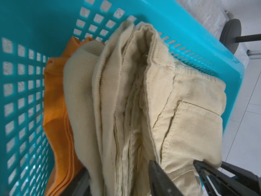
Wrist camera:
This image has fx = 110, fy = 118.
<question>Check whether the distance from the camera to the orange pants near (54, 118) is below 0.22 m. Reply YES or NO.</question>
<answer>YES</answer>
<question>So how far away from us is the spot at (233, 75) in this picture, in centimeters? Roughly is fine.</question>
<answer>The camera is 23 cm from the spot at (233, 75).</answer>
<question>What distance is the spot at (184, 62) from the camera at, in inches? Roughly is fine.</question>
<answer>About 7 in from the camera.</answer>
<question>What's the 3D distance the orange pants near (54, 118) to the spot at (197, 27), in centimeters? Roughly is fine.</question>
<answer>18 cm</answer>
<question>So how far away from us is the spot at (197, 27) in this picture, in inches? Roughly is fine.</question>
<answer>About 5 in.</answer>
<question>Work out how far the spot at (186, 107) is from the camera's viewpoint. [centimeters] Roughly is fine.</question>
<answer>Depth: 18 cm.</answer>
